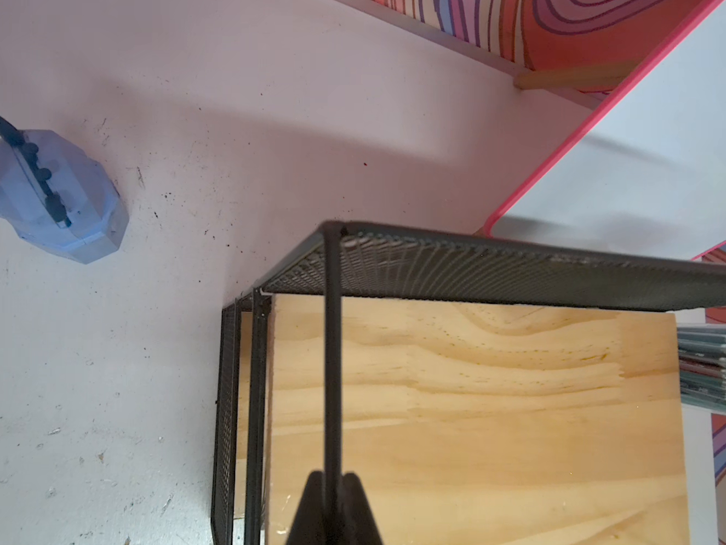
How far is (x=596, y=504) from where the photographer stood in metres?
0.216

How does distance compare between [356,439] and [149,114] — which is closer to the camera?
[356,439]

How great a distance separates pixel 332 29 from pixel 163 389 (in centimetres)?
34.8

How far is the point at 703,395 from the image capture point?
31.7 cm

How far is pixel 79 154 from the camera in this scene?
0.631ft

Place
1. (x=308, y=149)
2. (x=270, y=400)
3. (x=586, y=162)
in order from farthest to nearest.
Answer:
(x=308, y=149) > (x=586, y=162) > (x=270, y=400)

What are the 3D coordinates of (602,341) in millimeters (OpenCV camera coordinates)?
(138, 39, 229)

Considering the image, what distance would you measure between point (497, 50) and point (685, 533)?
0.473 m

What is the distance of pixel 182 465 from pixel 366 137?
1.044ft

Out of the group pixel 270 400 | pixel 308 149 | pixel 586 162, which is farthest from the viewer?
pixel 308 149

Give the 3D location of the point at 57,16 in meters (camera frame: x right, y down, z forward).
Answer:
(-0.233, -0.182, 0.263)

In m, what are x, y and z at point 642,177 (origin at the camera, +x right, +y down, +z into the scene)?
(0.237, -0.075, 0.344)

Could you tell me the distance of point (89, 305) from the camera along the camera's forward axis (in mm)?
250

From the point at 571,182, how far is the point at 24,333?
432mm

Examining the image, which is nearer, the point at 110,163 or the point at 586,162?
the point at 110,163

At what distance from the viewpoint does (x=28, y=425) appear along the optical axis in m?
0.226

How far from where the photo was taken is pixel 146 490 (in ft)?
0.830

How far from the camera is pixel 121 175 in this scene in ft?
0.886

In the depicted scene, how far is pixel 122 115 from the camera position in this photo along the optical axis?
27.5 cm

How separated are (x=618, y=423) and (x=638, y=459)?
2.7 centimetres

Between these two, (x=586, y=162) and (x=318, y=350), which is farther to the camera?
(x=586, y=162)

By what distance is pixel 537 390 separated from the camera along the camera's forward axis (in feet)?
0.668

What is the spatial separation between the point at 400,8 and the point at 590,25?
0.717 ft
